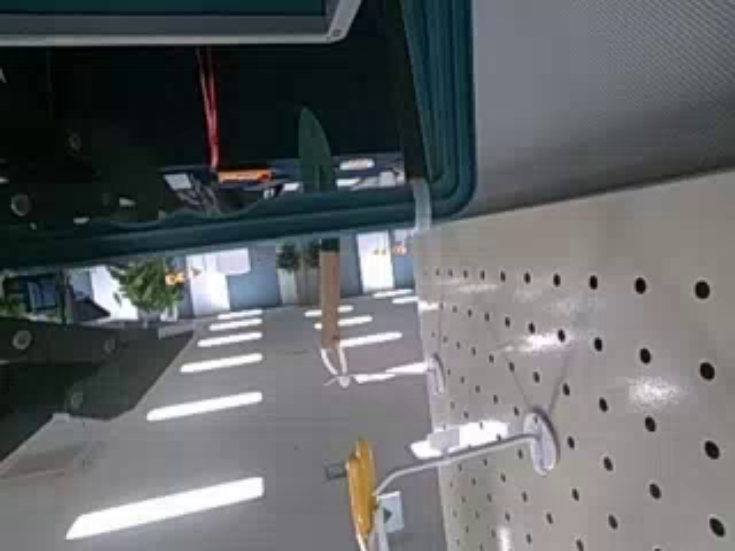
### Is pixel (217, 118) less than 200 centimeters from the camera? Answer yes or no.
yes

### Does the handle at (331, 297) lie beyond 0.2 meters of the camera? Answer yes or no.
yes

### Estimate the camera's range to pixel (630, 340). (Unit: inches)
approx. 7.9 inches

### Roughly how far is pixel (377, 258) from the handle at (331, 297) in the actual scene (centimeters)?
approx. 570.7 centimeters

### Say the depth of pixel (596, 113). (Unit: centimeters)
approx. 24.3 centimeters

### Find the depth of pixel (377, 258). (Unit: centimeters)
approx. 615.3 centimeters

